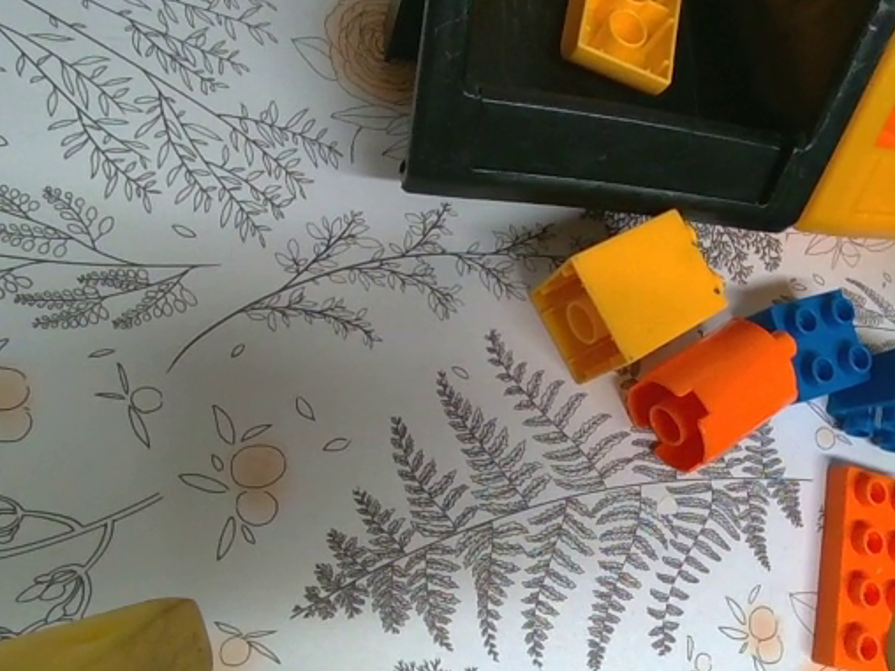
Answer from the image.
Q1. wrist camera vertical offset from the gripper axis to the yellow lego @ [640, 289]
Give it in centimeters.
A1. up by 1.2 centimetres

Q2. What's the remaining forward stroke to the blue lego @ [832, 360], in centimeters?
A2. approximately 12.9 centimetres

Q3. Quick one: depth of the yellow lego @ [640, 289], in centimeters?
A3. approximately 18.3 centimetres

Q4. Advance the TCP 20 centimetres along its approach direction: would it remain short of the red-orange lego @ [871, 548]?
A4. no

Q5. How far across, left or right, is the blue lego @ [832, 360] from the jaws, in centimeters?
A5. right by 9.3 centimetres

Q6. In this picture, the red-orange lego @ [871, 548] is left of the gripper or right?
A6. right

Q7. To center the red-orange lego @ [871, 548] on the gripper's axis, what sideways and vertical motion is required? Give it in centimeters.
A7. right by 10.6 centimetres, down by 7.4 centimetres

